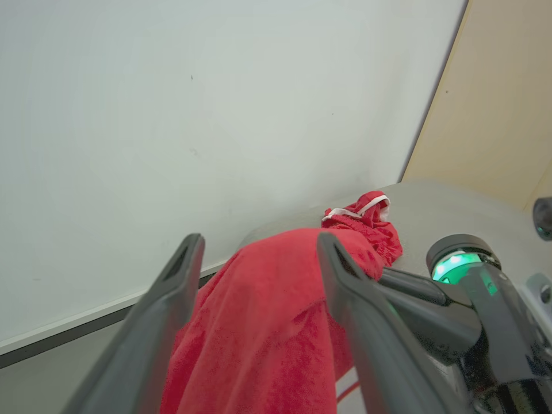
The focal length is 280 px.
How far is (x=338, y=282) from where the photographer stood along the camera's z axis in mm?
85

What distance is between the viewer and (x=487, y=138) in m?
1.304

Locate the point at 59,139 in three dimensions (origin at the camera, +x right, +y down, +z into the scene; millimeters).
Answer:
(-378, -120, 460)

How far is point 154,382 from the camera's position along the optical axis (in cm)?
6.2

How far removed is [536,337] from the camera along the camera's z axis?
118mm

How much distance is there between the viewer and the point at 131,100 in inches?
20.71

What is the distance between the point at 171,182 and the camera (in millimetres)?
654

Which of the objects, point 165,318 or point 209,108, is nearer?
point 165,318

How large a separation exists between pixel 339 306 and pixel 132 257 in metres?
0.684

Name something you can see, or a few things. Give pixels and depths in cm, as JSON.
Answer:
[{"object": "fabric", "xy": [259, 310], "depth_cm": 12.4}]

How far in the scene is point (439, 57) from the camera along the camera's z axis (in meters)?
1.437

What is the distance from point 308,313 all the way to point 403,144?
5.397ft

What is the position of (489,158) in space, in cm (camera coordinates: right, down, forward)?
(95.8, -21.8, 131.9)

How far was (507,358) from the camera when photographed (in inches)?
4.64

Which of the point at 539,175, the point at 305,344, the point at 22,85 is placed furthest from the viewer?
the point at 539,175

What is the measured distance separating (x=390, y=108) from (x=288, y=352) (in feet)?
4.500

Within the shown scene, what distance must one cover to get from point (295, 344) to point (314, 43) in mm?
878

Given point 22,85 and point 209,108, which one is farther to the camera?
point 209,108
